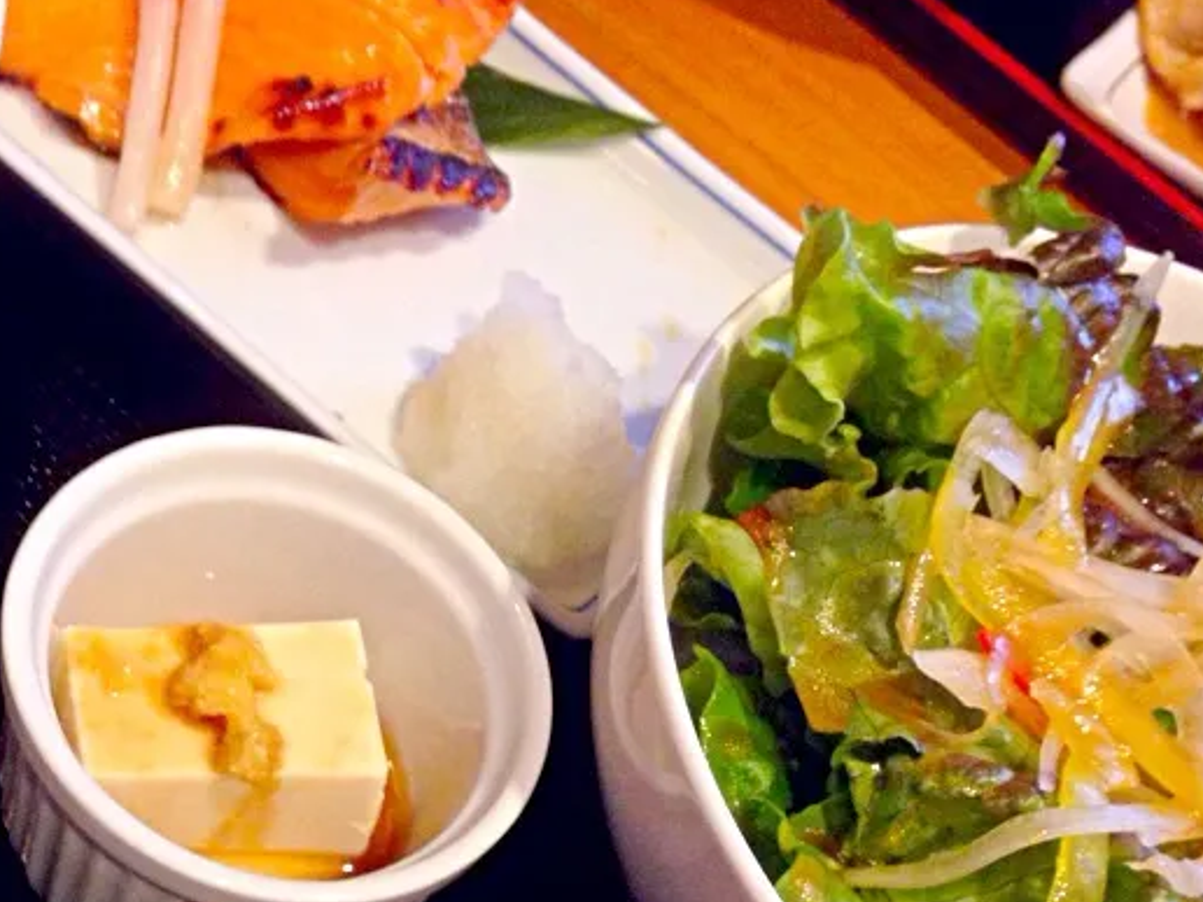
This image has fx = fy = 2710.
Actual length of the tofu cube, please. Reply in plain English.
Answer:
Probably 46 mm.
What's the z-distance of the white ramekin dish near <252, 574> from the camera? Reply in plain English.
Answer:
The camera is 403 mm from the white ramekin dish near <252, 574>.
